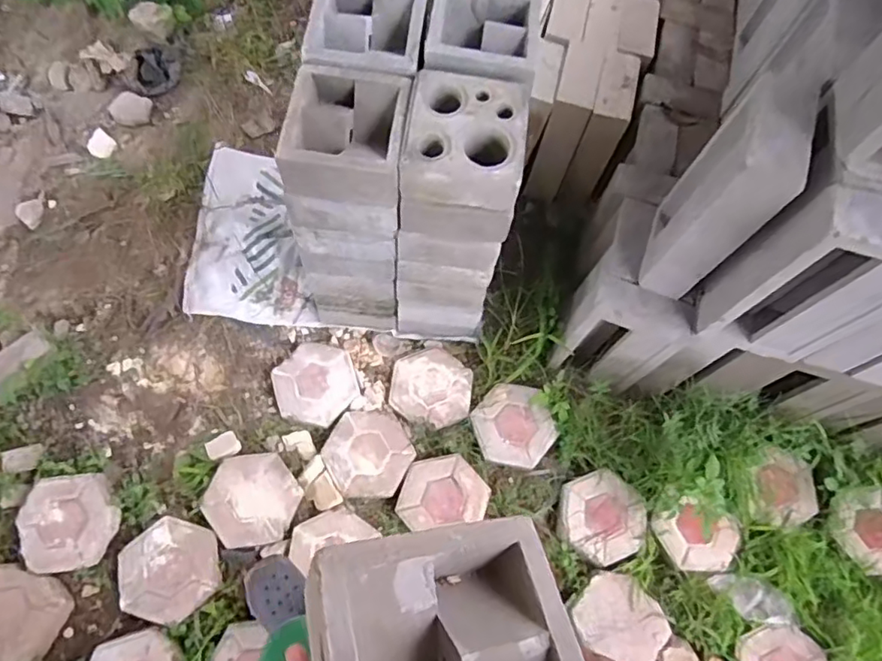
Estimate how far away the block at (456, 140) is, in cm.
101.5
